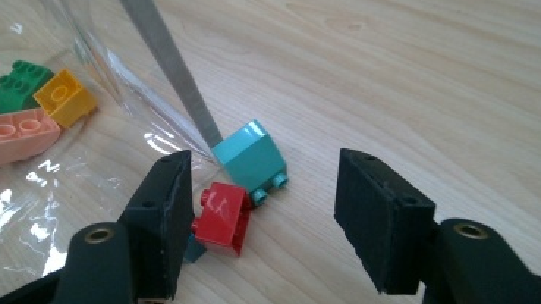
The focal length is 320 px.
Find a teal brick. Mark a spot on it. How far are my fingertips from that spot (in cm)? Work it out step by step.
Where the fingertips would meet: pixel (263, 170), depth ≈ 11.2 cm
Teal brick: pixel (248, 154), depth ≈ 17.7 cm
Ahead = object depth - fingertip depth = 17.7 - 11.2 = 6.5 cm
Right of the fingertips ≈ -0.3 cm
Down from the fingertips ≈ -0.5 cm
Straight-line distance = √(ahead² + right² + down²) = √(6.5² + (-0.3)² + (-0.5)²) = 6.5 cm
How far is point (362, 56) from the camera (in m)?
0.23
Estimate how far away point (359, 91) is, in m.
0.22
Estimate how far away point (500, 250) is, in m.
0.06
